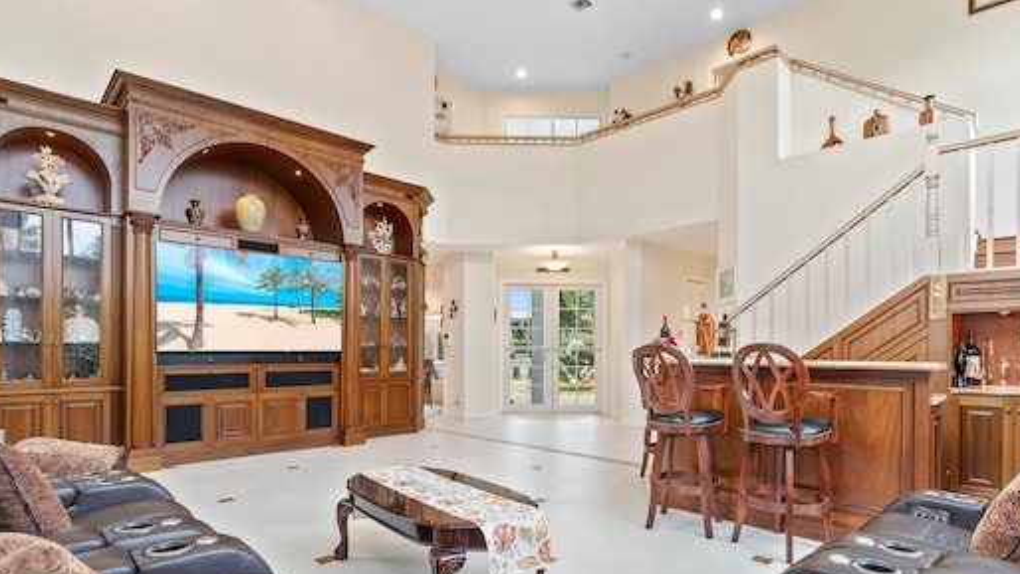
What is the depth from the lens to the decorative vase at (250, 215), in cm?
562.5
